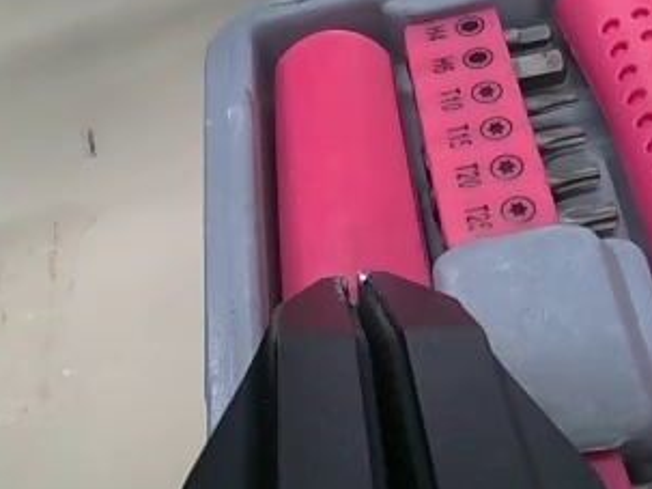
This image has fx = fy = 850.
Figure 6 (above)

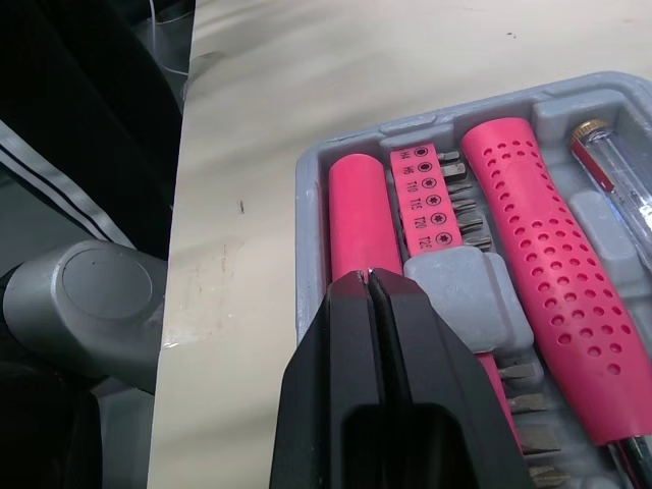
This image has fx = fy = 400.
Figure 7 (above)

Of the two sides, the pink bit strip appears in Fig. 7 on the right.
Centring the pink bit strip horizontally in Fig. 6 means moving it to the left.
